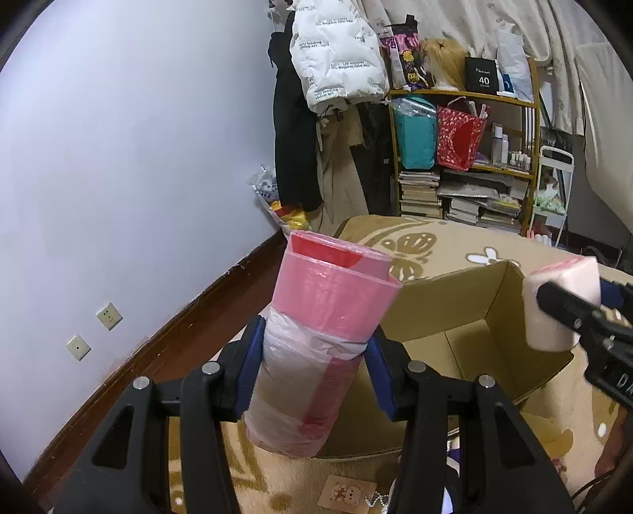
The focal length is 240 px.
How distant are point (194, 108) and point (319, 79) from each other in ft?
1.748

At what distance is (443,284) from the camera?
22.9cm

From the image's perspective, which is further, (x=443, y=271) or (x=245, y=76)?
(x=245, y=76)

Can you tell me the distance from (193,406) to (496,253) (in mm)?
524

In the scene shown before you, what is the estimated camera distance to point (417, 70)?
2.410ft

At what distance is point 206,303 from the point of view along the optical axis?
104.7 centimetres

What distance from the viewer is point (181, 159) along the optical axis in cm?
80.9

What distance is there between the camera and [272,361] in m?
0.096

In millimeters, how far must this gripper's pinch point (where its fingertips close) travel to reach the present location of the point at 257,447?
217

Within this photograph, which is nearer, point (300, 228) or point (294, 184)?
point (294, 184)

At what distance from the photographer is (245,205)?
1.125 metres

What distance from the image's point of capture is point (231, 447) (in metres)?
0.216

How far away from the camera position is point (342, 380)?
0.096m

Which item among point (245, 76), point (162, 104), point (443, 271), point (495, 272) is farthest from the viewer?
point (245, 76)

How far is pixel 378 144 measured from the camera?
1087 mm

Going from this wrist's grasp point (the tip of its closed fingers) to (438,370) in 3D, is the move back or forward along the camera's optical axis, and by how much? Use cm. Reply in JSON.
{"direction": "forward", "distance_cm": 11.4}

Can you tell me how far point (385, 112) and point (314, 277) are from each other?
3.839 feet

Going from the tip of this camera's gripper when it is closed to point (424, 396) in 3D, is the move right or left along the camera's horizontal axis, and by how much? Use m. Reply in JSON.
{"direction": "right", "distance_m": 0.033}

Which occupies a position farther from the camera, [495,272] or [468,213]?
[468,213]

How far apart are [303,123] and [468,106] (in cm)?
68.9

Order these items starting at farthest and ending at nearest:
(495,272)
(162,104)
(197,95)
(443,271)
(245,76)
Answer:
1. (245,76)
2. (197,95)
3. (162,104)
4. (443,271)
5. (495,272)

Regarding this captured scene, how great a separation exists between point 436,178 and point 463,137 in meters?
0.244

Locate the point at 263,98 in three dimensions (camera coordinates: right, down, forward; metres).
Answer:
(-0.250, -0.801, 1.015)

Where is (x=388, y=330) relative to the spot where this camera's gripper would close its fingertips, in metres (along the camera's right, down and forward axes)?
(0.089, 0.050, 0.139)

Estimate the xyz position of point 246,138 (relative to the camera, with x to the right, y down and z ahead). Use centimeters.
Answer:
(-31.4, -56.3, 101.9)

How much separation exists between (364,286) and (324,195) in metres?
1.062

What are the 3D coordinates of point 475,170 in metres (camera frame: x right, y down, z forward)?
(0.732, -0.399, 0.871)
